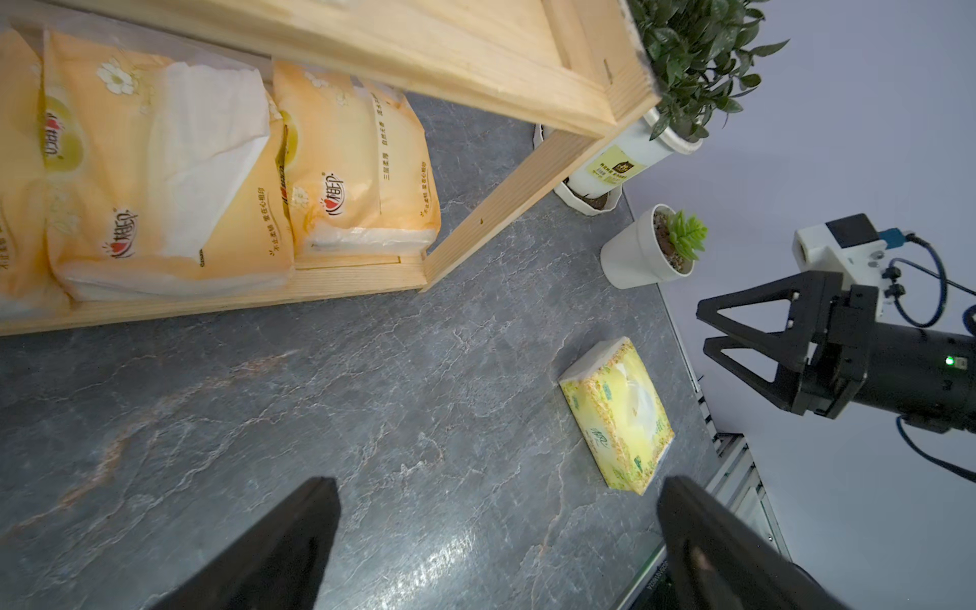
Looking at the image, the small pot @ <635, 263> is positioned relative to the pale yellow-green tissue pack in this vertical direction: up.
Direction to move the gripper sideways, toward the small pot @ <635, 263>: right.
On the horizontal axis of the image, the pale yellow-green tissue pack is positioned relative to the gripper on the right.
